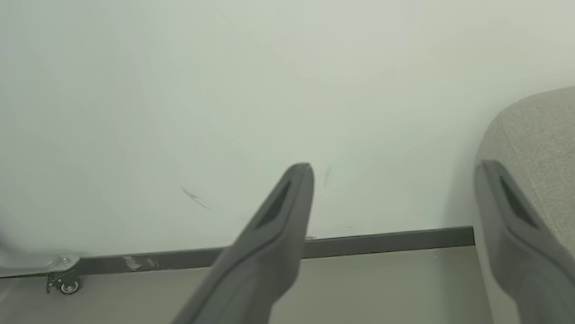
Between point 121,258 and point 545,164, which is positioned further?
point 121,258

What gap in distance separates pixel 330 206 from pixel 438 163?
0.20 metres

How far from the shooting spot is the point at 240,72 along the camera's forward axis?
62.6 cm

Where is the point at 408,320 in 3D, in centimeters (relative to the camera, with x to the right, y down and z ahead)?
(18.8, 24.9, 62.5)

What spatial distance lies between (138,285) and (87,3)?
53.5 cm

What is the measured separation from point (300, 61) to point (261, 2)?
0.09 m

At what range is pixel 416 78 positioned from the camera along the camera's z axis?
555 millimetres

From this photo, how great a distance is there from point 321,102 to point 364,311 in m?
0.34

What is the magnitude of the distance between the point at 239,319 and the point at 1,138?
0.90 m

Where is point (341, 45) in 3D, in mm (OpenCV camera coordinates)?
(74, -159, 561)

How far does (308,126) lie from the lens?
0.65m

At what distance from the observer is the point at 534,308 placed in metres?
0.07

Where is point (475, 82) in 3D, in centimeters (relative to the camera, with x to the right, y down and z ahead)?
(25.8, -11.1, 53.3)

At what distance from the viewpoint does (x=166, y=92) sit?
26.78 inches

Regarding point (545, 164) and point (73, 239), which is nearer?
point (545, 164)

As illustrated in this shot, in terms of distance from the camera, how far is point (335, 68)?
0.58m

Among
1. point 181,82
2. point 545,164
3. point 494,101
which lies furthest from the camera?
point 181,82

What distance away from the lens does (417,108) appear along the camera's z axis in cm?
58.0

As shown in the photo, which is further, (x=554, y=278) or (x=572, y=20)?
(x=572, y=20)

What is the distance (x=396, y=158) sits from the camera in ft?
2.09

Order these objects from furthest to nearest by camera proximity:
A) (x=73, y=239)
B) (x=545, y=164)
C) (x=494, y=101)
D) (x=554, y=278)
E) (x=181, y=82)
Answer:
1. (x=73, y=239)
2. (x=181, y=82)
3. (x=494, y=101)
4. (x=545, y=164)
5. (x=554, y=278)

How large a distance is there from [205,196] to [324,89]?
0.31m

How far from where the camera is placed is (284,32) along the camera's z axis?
575 mm
